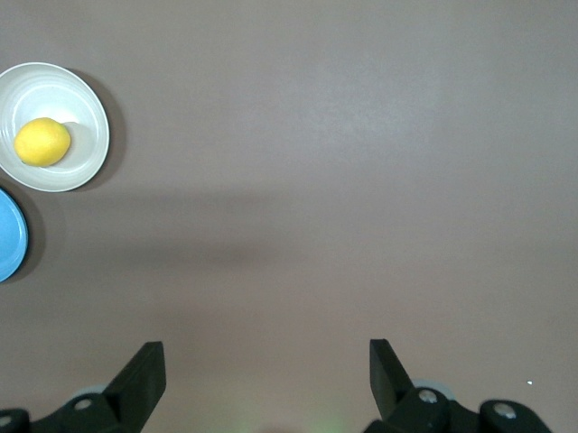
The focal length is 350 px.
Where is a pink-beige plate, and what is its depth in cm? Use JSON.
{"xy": [55, 87], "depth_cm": 55.0}
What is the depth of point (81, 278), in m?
0.61
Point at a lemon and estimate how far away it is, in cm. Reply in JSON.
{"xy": [41, 142], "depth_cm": 50.9}
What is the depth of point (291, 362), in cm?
64.3
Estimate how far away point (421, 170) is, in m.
0.58
